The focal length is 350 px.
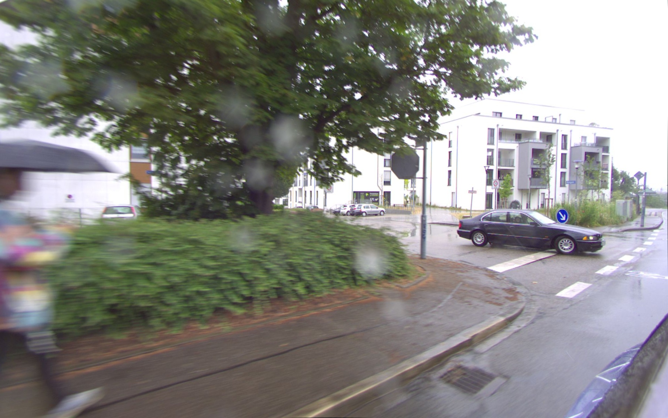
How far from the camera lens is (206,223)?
7.78 metres

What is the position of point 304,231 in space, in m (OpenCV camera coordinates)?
(-0.39, 0.40, 5.35)

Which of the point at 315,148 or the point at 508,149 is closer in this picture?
the point at 315,148

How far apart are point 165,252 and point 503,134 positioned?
59.1 meters

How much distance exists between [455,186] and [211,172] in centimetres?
5183

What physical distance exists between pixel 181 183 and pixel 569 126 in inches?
2569

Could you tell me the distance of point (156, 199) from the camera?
8.30m

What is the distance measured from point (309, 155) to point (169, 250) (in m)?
6.67

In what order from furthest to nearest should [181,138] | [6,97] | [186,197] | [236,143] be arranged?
[181,138]
[186,197]
[236,143]
[6,97]

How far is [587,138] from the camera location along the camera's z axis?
57.4 metres

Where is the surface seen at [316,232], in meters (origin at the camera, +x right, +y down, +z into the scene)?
(-0.21, 0.43, 5.48)

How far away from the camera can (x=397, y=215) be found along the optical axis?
3807 centimetres

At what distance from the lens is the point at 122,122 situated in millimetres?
7860

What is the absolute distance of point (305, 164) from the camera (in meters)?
12.0

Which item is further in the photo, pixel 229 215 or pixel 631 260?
pixel 631 260

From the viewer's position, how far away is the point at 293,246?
476cm

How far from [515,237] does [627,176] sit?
78.7m

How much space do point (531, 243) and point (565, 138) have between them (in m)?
55.0

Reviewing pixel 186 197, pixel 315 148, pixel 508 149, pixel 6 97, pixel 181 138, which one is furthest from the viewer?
pixel 508 149

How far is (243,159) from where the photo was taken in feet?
24.3

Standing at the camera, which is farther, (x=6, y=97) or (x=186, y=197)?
(x=186, y=197)

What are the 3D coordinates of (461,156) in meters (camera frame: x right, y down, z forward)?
(19.87, -7.08, 52.20)

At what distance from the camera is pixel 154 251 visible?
359 centimetres
